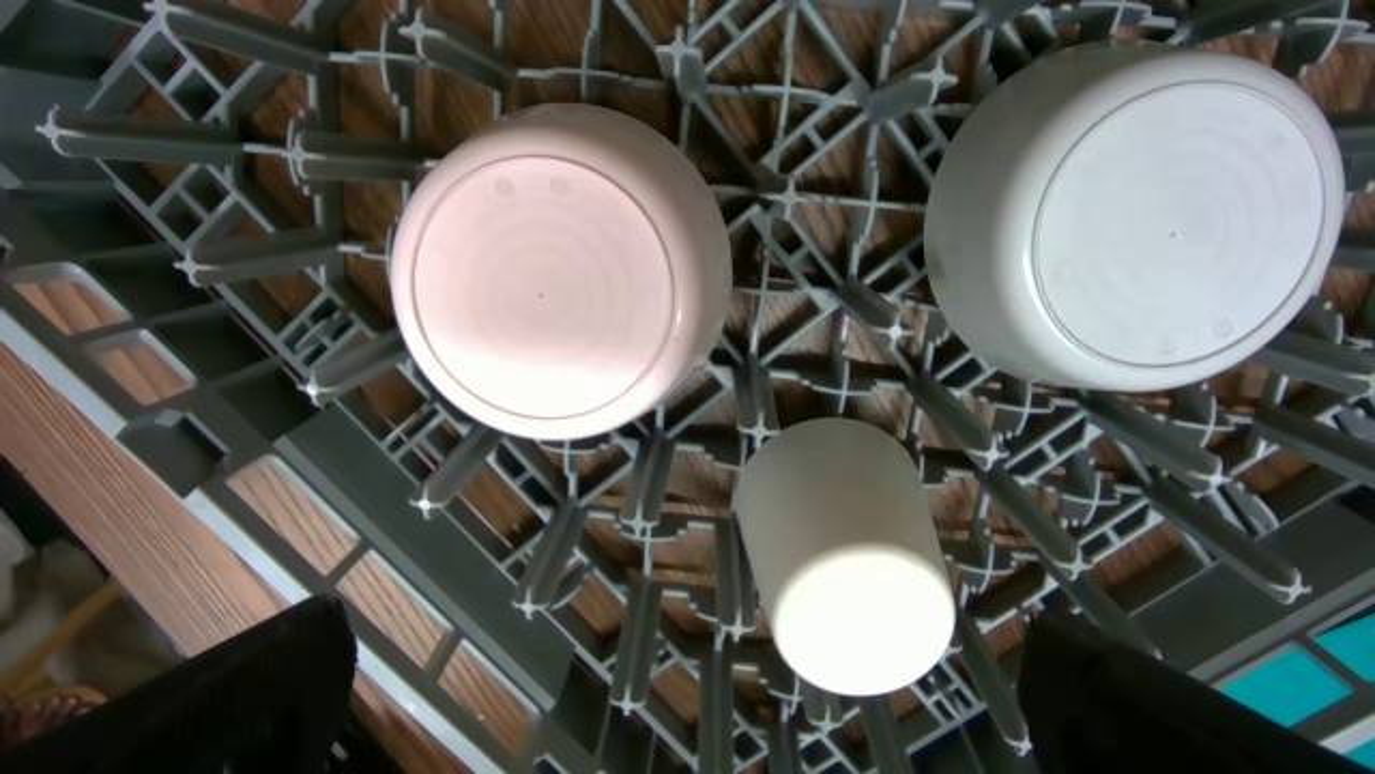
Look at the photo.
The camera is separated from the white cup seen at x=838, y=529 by 21.6 centimeters.
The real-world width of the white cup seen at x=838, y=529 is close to 6.0 centimeters.
